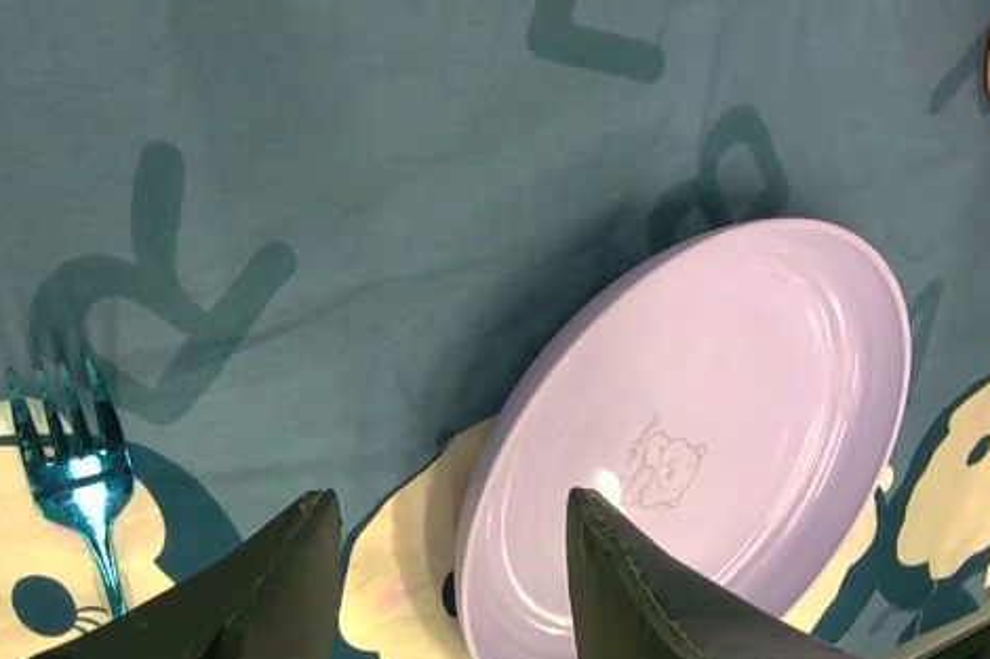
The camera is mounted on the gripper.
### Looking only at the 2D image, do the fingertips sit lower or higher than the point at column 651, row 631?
Higher.

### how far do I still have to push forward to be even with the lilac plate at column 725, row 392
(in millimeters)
Around 116 millimeters.

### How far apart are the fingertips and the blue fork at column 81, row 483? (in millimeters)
Around 103 millimeters.

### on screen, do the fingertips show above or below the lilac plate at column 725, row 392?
Below.

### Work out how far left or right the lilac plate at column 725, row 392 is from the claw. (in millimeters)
100 millimeters to the right.

